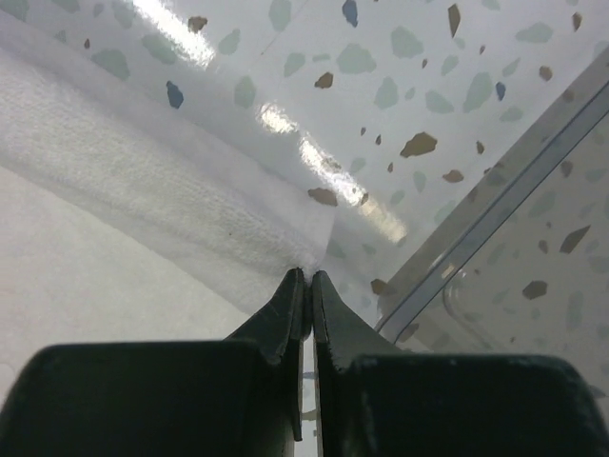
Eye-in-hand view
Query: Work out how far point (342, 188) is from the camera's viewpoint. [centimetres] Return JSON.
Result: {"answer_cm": 24.7}
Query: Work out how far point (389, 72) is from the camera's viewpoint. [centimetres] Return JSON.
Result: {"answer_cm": 23.4}
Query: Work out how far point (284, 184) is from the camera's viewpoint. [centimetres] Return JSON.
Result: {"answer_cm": 24.1}
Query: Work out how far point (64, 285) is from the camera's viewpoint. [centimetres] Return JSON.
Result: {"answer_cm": 24.2}
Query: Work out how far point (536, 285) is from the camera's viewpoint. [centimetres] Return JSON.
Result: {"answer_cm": 27.4}
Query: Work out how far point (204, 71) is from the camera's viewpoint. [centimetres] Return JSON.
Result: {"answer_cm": 22.4}
